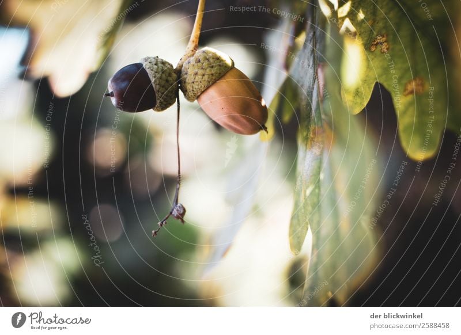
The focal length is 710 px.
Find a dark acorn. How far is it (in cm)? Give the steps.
Pixel: (132, 89)
Opposite edges: (119, 69), (145, 110)
Size in pixels = sqrt((145 - 119)^2 + (110 - 69)^2) = 49 px
Real size: about 1.3 cm
Distance = focal length * real size / size in pixels = 710 * 1.3 / 49 = 18.8 cm
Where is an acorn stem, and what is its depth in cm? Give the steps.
Pixel: (178, 173)
Opposite edges: (155, 235), (178, 88)
Size in pixels = sqrt((178 - 155)^2 + (235 - 88)^2) = 149 px
Real size: about 4.6 cm
Distance = focal length * real size / size in pixels = 710 * 4.6 / 149 = 21.9 cm
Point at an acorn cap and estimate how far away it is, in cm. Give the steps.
Pixel: (161, 81)
Opposite edges: (154, 57), (169, 106)
Size in pixels = sqrt((169 - 154)^2 + (106 - 57)^2) = 51 px
Real size: about 1.4 cm
Distance = focal length * real size / size in pixels = 710 * 1.4 / 51 = 19.5 cm
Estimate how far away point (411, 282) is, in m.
0.231
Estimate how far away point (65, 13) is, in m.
0.215
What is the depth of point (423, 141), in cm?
22.6
